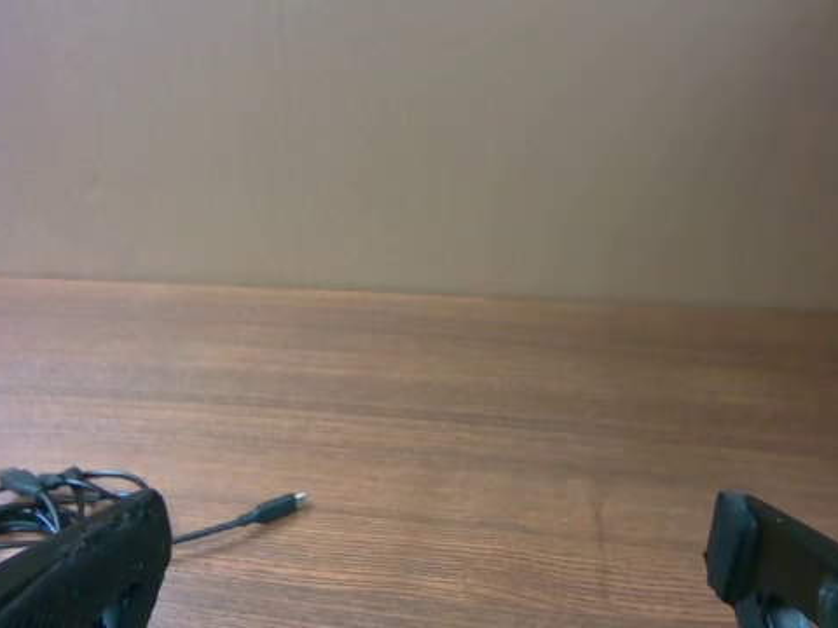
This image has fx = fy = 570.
What's the horizontal offset of the coil at <2, 513> from the tool tip in this view (m)? -> left 0.257 m
How far past the fingertips, in the pointing direction, is the coil at <2, 513> (m)? -> 0.170 m
